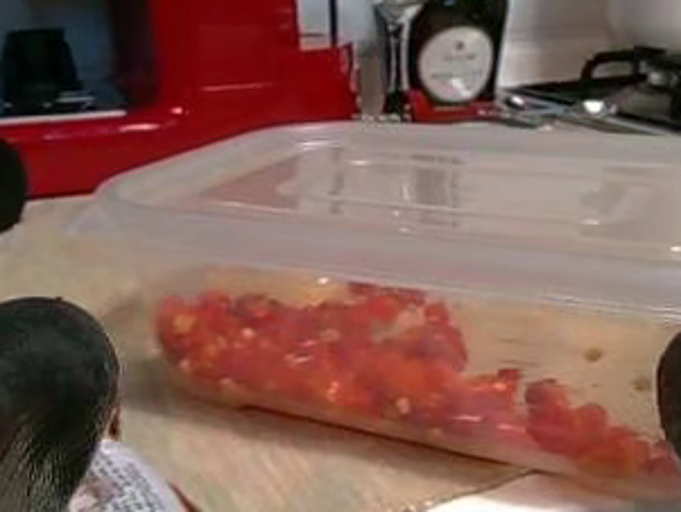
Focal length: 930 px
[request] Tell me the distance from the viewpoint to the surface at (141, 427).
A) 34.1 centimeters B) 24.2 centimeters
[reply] B)
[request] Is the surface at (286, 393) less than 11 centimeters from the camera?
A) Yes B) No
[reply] B)
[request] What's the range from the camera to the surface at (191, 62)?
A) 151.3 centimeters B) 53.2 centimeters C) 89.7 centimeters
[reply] B)
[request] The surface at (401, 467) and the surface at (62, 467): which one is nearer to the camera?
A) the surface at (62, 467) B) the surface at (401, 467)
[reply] A)
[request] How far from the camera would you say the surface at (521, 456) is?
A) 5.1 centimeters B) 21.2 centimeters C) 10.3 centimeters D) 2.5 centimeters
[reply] B)
